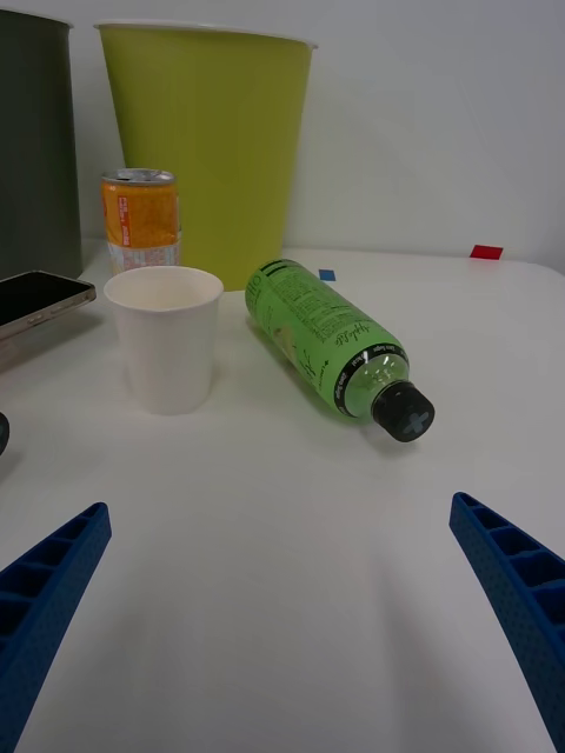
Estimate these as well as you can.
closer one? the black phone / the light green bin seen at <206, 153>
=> the black phone
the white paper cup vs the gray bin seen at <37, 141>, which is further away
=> the gray bin
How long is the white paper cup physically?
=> 9.7 centimeters
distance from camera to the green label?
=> 30.6 centimeters
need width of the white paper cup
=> 6.3 centimeters
